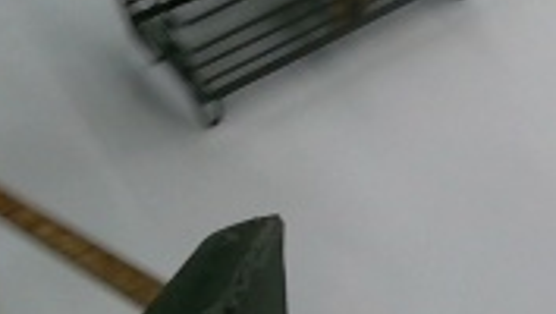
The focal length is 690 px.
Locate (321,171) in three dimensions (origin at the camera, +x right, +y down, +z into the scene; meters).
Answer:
(0.024, 0.008, 0.362)

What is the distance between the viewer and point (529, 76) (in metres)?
0.395

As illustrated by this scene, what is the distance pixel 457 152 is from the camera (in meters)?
0.361

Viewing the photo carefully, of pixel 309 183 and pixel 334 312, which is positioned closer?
pixel 334 312

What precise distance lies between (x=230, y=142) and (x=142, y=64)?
84 mm

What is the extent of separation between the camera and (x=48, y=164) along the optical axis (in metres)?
0.382

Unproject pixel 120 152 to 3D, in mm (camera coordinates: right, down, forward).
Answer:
(-79, -1, 384)

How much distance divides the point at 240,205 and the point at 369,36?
14.6 cm

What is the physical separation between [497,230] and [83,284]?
0.197 meters

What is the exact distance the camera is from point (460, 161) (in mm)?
357

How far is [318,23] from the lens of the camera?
0.433 metres

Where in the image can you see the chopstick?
(98, 265)

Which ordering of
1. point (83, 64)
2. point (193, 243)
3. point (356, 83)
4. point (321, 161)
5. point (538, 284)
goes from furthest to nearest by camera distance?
point (83, 64) > point (356, 83) > point (321, 161) > point (193, 243) > point (538, 284)

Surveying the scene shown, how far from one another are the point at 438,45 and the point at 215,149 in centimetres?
15.1

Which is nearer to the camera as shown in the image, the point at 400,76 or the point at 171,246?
the point at 171,246

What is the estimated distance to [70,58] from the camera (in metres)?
0.436

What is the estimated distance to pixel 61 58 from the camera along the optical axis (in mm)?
436

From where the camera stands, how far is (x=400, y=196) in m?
0.346
